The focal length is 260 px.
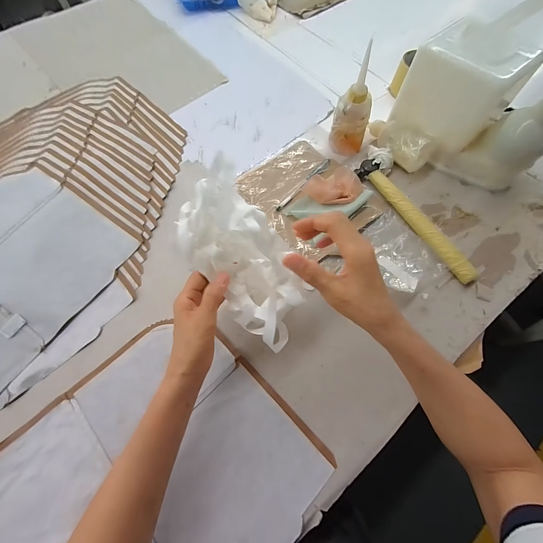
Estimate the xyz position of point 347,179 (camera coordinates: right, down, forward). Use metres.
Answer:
(0.134, -0.163, 0.460)

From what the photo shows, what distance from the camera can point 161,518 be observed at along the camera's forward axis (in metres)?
0.32

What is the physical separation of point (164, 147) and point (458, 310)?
61.0 cm

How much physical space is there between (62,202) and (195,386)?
1.330 ft

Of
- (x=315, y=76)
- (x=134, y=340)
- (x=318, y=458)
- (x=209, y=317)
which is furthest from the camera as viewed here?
(x=315, y=76)

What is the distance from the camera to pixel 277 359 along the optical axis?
0.38 m

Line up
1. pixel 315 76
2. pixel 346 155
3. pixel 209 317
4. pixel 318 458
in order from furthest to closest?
pixel 315 76, pixel 346 155, pixel 318 458, pixel 209 317

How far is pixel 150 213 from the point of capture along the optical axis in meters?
0.48

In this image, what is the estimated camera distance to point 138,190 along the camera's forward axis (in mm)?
493

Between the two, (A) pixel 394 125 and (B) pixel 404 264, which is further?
(A) pixel 394 125

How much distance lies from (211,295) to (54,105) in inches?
26.50

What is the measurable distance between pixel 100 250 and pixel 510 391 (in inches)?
57.03

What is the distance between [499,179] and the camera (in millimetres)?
450

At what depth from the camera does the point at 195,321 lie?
28.3cm

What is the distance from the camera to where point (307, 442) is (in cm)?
34.1

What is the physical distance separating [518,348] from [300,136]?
116.3 centimetres

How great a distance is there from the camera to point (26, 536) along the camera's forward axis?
1.074ft

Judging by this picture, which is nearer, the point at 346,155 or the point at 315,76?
the point at 346,155

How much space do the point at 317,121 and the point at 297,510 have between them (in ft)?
2.11

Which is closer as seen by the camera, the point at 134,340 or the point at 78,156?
the point at 134,340

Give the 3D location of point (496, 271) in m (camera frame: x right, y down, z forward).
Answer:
(0.358, -0.001, 0.413)

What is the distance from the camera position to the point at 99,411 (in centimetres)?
36.9

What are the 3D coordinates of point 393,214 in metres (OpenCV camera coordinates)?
(0.216, -0.101, 0.461)
